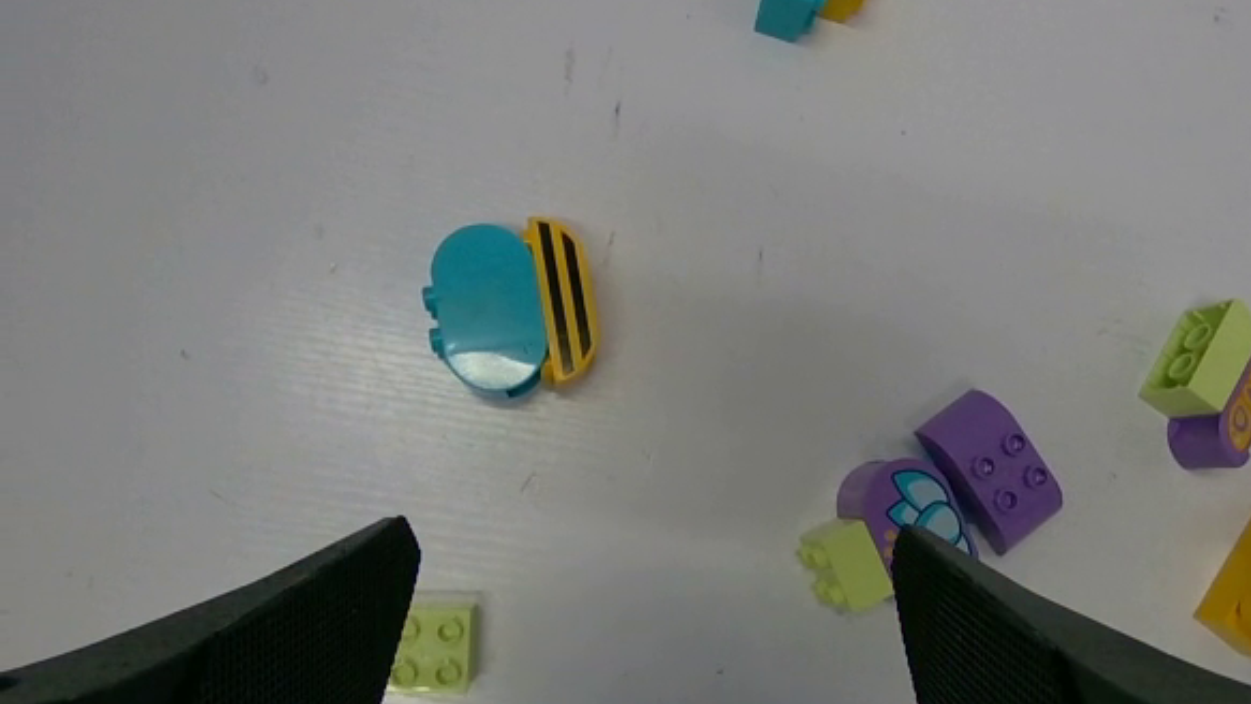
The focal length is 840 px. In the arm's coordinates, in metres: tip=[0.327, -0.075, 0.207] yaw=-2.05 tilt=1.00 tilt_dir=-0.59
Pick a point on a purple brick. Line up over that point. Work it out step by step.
Purple brick: at (1213, 441)
Where the gripper would land: (598, 530)
Gap right in the picture ≈ 0.262 m
Gap up in the picture ≈ 0.039 m
Picture right, in the arm's axes = (cos(yaw), sin(yaw)) = (cos(-2.05), sin(-2.05)) = (-0.461, -0.887)
Picture up, in the arm's axes = (-sin(yaw), cos(yaw)) = (0.887, -0.461)
Move = gap right · picture right + gap up · picture up = 0.262 · (-0.461, -0.887) + 0.039 · (0.887, -0.461) = (-0.086, -0.250) m
Goal = tip + move = (0.327, -0.075) + (-0.086, -0.250) = (0.241, -0.325) m
Length of the move = √((-0.086)² + (-0.250)²) = 0.264 m
Lined up before the move (within 0.02 m)? 0.264 ≥ 0.02, so no
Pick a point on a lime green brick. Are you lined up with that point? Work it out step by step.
Lime green brick: at (837, 550)
Where the gripper would land: (598, 530)
Gap right in the picture ≈ 0.092 m
Gap up in the picture ≈ -0.008 m
Picture right, in the arm's axes = (cos(yaw), sin(yaw)) = (cos(-2.05), sin(-2.05)) = (-0.461, -0.887)
Picture up, in the arm's axes = (-sin(yaw), cos(yaw)) = (0.887, -0.461)
Move = gap right · picture right + gap up · picture up = 0.092 · (-0.461, -0.887) + (-0.008) · (0.887, -0.461) = (-0.050, -0.078) m
Goal = tip + move = (0.327, -0.075) + (-0.050, -0.078) = (0.277, -0.153) m
Length of the move = √((-0.050)² + (-0.078)²) = 0.093 m
Lined up (within 0.02 m)? 0.093 ≥ 0.02, so no
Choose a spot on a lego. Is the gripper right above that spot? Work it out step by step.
Lego: at (1003, 484)
Where the gripper would land: (598, 530)
Gap right in the picture ≈ 0.157 m
Gap up in the picture ≈ 0.019 m
Picture right, in the arm's axes = (cos(yaw), sin(yaw)) = (cos(-2.05), sin(-2.05)) = (-0.461, -0.887)
Picture up, in the arm's axes = (-sin(yaw), cos(yaw)) = (0.887, -0.461)
Move = gap right · picture right + gap up · picture up = 0.157 · (-0.461, -0.887) + 0.019 · (0.887, -0.461) = (-0.056, -0.148) m
Goal = tip + move = (0.327, -0.075) + (-0.056, -0.148) = (0.271, -0.223) m
Length of the move = √((-0.056)² + (-0.148)²) = 0.158 m
Lined up (within 0.02 m)? 0.158 ≥ 0.02, so no
